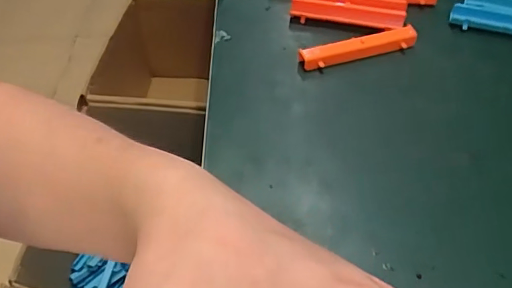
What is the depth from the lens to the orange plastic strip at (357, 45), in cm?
45.9
